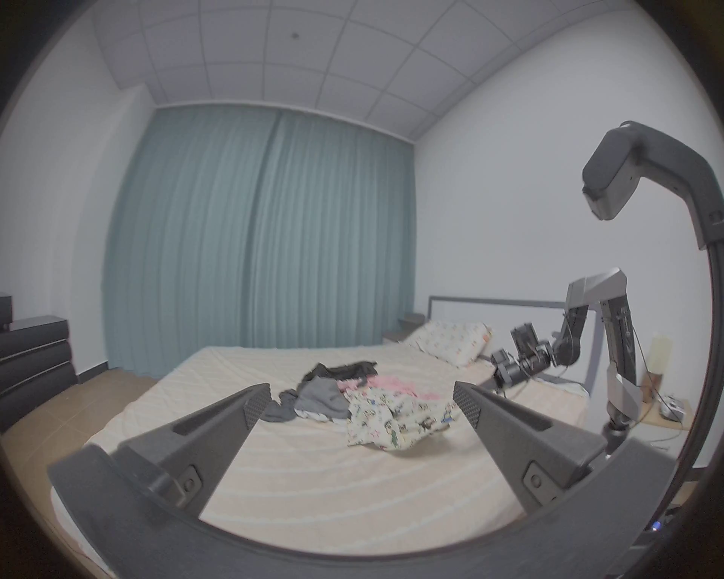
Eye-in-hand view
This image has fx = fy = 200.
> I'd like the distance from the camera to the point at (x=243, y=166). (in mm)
1513
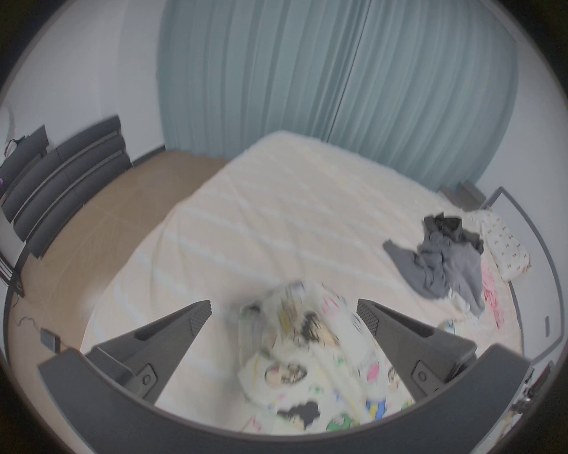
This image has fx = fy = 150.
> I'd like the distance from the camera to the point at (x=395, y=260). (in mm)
305
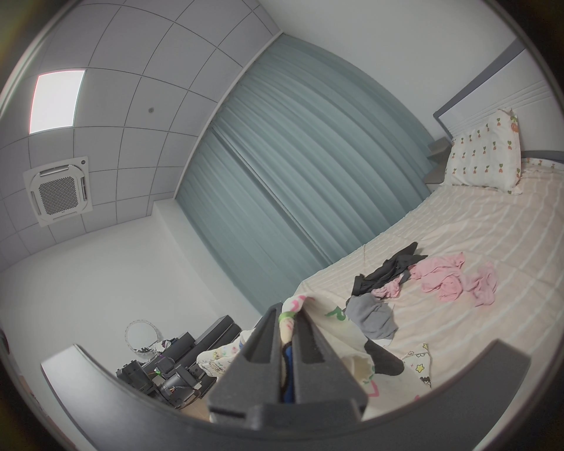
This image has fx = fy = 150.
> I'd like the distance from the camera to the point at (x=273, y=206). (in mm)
1820
